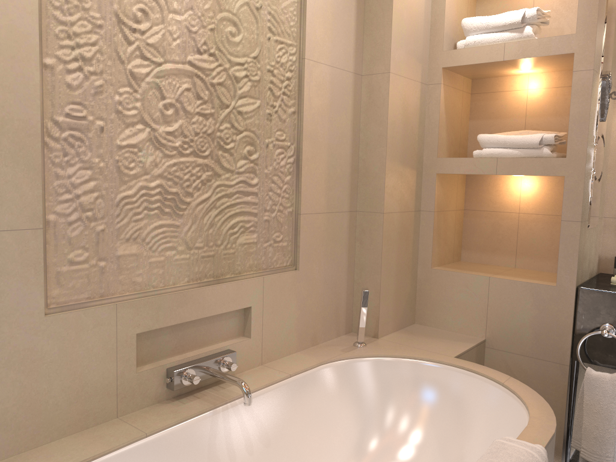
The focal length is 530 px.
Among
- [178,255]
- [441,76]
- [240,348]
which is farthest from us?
[441,76]

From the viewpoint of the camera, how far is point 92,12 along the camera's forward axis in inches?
59.1

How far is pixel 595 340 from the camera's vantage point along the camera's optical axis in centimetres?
229

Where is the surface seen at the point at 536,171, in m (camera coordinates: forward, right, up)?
(2.40, 1.03, 0.27)

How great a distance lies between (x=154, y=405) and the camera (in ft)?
5.73

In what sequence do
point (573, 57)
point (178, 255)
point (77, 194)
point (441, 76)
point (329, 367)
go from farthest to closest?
point (441, 76)
point (573, 57)
point (329, 367)
point (178, 255)
point (77, 194)

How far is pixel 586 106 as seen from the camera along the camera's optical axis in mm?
2258

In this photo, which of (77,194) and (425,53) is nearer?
(77,194)

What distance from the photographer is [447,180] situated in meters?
2.81

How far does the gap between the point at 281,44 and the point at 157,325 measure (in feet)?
3.86

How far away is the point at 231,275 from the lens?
79.0 inches

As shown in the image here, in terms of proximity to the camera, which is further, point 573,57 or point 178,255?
point 573,57

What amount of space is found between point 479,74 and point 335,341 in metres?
1.57

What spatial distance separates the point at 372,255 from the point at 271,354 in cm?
69

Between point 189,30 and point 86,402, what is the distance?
3.95 ft

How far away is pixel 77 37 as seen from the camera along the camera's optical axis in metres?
1.48

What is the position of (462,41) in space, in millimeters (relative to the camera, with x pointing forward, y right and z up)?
(2627, 763, 935)

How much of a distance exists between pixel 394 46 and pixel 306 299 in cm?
121

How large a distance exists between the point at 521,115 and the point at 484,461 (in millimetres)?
1957

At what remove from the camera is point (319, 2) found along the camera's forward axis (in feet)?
7.30

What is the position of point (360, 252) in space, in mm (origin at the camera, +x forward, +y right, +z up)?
(2580, 252, -103)

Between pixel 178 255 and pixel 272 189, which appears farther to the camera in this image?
pixel 272 189

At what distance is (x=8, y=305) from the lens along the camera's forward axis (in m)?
1.37
